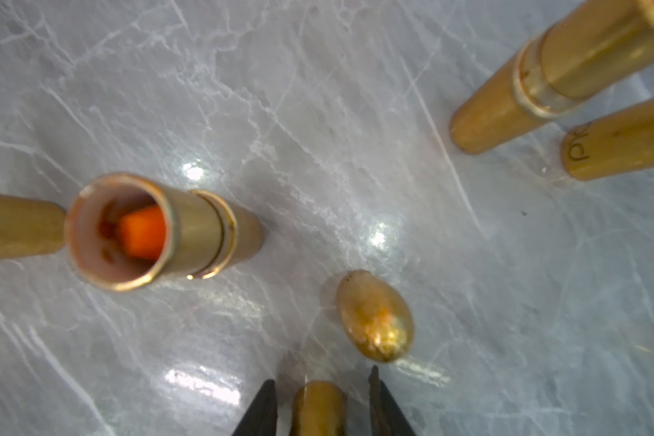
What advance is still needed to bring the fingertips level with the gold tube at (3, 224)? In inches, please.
0.3

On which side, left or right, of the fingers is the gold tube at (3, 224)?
left

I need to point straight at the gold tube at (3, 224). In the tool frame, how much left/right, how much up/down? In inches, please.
left 3.6; up 2.2

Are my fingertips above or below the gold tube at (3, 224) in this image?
below

